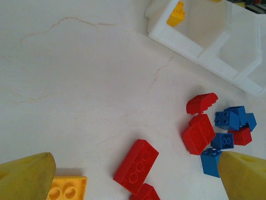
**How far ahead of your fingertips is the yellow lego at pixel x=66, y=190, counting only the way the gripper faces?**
4.4 centimeters

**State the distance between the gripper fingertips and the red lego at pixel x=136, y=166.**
12.9 centimeters

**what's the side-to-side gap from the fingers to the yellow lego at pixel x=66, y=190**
left: 7.3 centimeters

